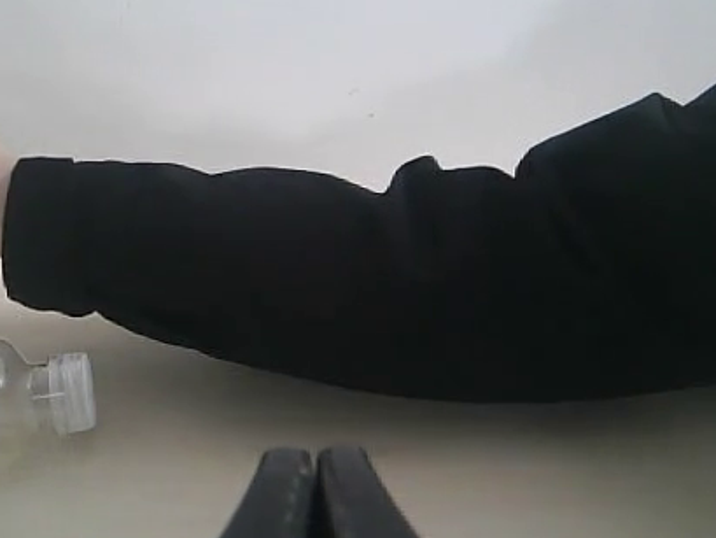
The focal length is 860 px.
Of point (13,167) and point (315,48), the one sitting further away is point (315,48).
The vector from point (678,121) to point (568,377) has a length of 123 millimetres.
Point (161,295) lies at a distance from point (13,167) of about 98 millimetres.
